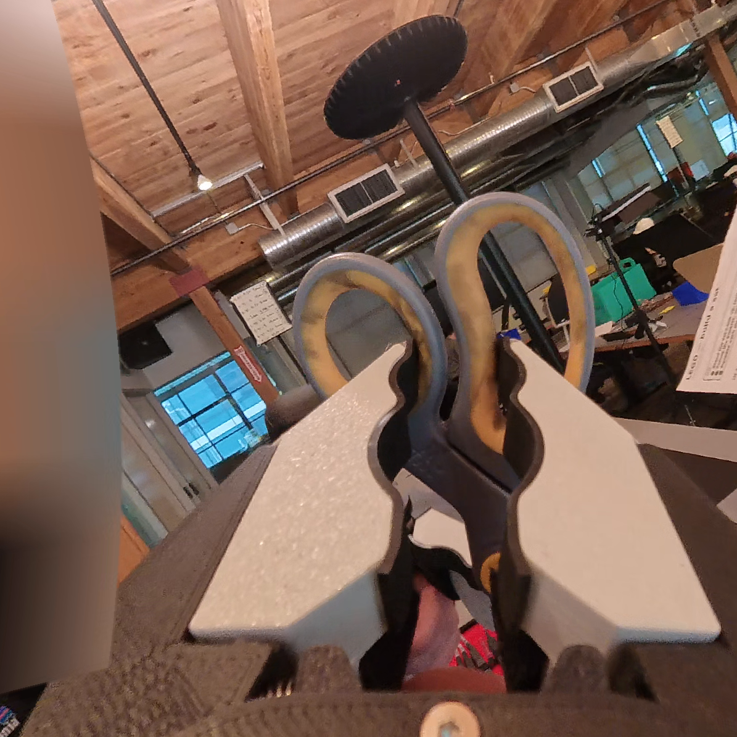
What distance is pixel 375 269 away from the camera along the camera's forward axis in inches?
4.95

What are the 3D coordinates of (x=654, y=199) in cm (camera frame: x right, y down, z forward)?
(139.0, -80.5, 222.3)

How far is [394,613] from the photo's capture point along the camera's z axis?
0.075m

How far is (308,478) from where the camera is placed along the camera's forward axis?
0.088 meters

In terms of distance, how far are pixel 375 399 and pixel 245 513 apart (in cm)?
3.6

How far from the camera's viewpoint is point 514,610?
2.84 inches

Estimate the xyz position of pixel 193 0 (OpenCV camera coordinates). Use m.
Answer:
(-0.878, -1.947, 2.994)

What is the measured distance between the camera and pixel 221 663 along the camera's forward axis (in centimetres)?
6.1

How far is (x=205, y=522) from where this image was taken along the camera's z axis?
0.268 feet

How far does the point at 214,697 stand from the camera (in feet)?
0.190

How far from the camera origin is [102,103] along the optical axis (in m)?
3.440

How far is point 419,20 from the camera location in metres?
1.086

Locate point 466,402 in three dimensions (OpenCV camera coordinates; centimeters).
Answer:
(2.9, 1.0, 13.7)
